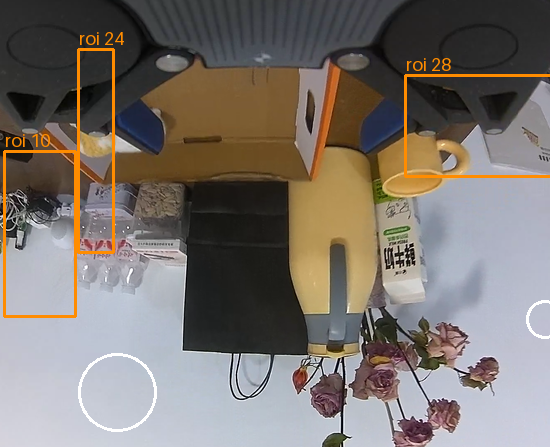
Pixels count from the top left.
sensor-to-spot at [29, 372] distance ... 0.56m
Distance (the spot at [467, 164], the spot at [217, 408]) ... 0.66m
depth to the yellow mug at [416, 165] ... 0.36m
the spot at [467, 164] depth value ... 0.38m
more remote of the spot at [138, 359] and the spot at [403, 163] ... the spot at [138, 359]
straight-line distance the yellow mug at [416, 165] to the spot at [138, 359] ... 0.66m
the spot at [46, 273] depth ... 0.65m
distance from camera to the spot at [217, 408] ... 0.57m
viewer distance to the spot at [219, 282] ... 0.54m
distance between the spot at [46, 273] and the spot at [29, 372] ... 0.29m
